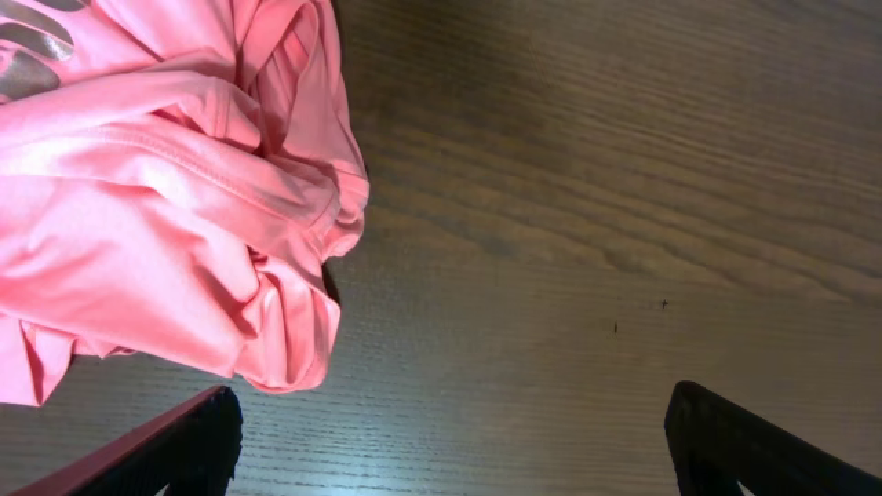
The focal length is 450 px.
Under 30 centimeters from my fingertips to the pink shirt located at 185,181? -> Yes
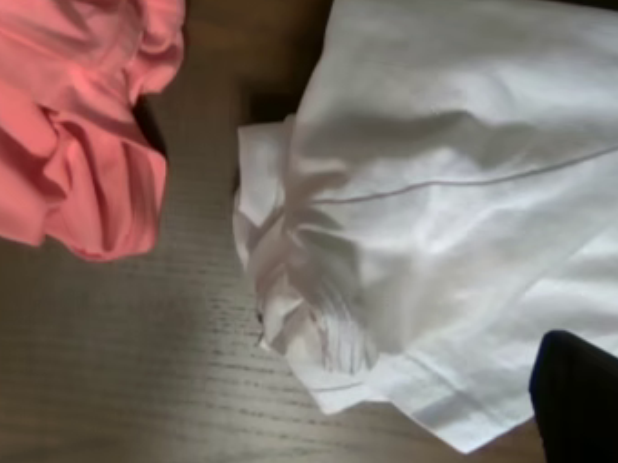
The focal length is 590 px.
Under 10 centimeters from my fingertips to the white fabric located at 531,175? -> No
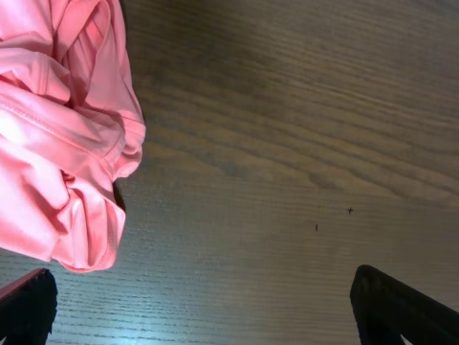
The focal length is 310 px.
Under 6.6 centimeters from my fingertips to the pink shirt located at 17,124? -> No
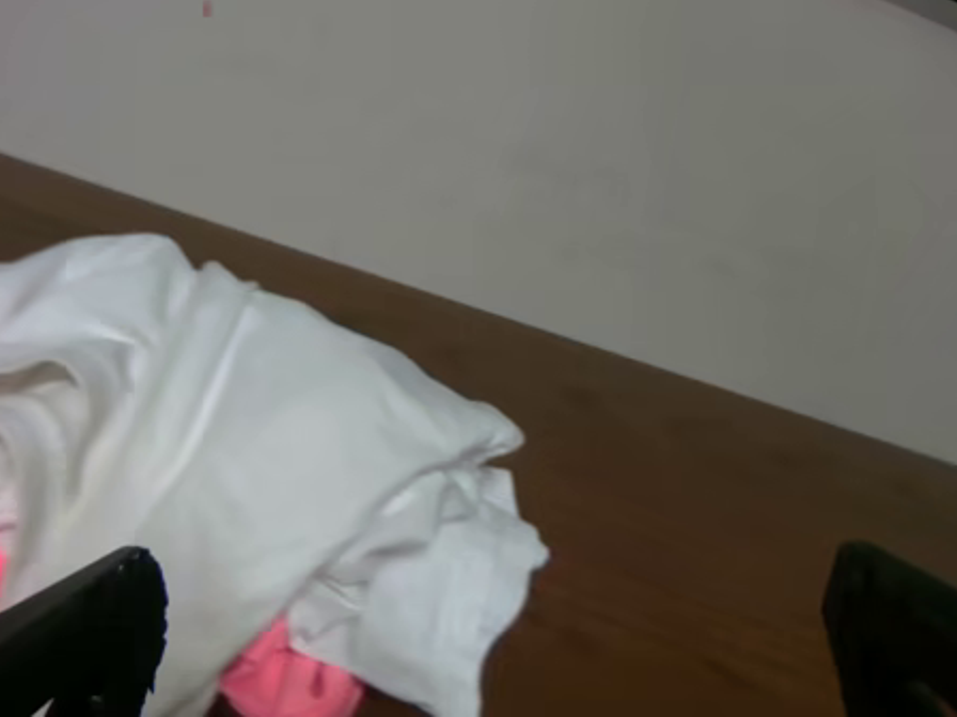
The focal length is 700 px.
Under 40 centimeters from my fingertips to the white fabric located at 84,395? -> Yes
